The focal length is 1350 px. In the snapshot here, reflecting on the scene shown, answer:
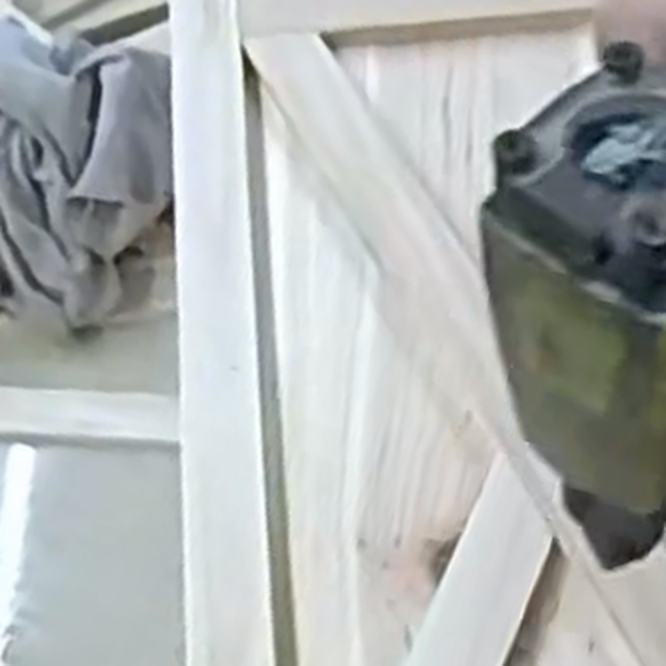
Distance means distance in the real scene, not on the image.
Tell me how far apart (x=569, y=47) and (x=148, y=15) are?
1.268 ft

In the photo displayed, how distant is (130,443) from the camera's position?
2.344 ft

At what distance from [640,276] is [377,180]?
26.8 centimetres

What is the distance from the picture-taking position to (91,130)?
720mm

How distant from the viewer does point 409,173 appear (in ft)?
1.621

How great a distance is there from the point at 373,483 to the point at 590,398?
182 millimetres

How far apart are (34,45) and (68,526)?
0.245 metres

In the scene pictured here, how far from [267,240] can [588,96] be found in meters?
0.254

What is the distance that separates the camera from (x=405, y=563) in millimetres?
425

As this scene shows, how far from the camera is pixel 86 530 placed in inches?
27.61

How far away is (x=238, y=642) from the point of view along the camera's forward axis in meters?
0.407

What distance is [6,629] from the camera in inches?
26.55

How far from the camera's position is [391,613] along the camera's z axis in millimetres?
417

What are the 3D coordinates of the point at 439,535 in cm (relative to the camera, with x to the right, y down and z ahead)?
(3.4, 6.5, 42.7)

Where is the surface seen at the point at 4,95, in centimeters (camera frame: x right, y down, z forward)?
(-15.9, -11.6, 68.4)

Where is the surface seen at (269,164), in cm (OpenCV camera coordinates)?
(-2.3, -6.3, 51.0)

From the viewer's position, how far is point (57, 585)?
688 millimetres
